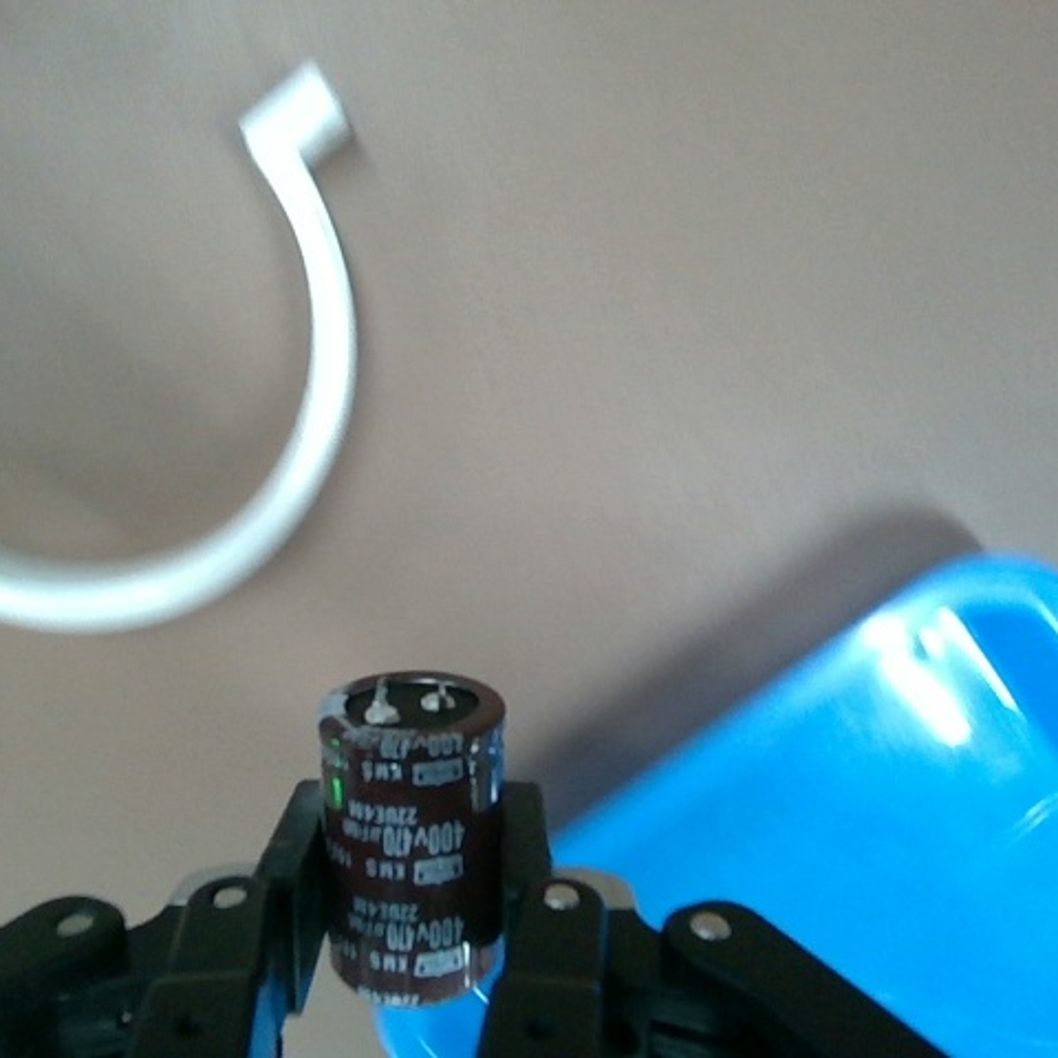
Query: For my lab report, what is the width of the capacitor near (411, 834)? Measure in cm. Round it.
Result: The real width of the capacitor near (411, 834) is roughly 3 cm.
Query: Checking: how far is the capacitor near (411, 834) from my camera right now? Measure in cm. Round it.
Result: From where the picture was taken, the capacitor near (411, 834) is about 13 cm away.
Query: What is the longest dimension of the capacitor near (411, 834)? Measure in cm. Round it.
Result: At full length, the capacitor near (411, 834) measures close to 5 cm.
